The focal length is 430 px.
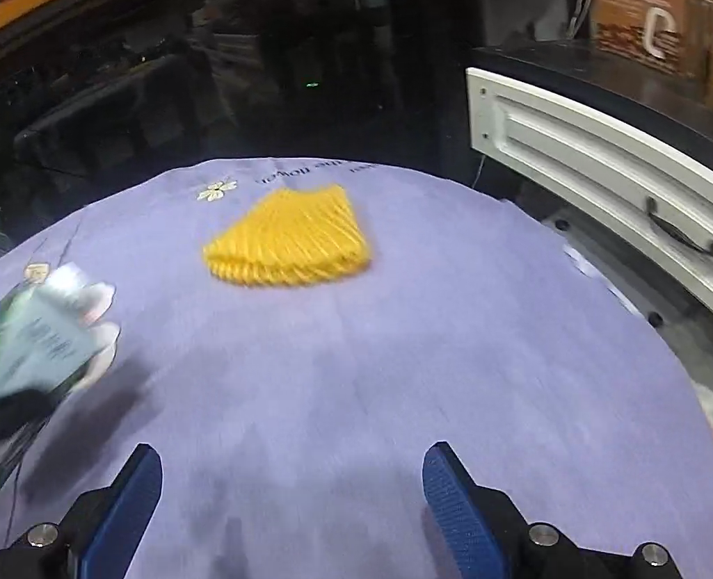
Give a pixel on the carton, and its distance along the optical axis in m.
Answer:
(33, 340), 0.136 m

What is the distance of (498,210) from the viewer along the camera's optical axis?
0.292 m

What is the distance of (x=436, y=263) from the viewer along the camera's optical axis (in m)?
0.260

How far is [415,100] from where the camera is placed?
1.284 metres

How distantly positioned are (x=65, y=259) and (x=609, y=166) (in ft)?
2.048

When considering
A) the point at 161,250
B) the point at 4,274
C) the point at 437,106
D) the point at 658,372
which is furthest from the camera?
the point at 437,106

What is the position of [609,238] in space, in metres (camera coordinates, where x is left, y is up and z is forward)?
(-0.458, 0.102, 0.673)

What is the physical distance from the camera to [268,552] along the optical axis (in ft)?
0.478

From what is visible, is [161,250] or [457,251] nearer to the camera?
[457,251]

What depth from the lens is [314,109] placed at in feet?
4.633

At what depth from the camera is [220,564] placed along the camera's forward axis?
0.142 m

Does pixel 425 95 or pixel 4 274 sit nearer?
pixel 4 274

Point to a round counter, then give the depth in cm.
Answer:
[429,375], 20.2 cm

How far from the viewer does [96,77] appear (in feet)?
3.753

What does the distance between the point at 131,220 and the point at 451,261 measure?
1.000 feet

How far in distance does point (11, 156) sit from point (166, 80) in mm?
643

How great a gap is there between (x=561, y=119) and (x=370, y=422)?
19.54 inches

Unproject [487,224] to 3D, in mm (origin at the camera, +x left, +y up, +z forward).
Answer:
(-90, 45, 280)

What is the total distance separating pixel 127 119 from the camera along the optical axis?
1.264 metres
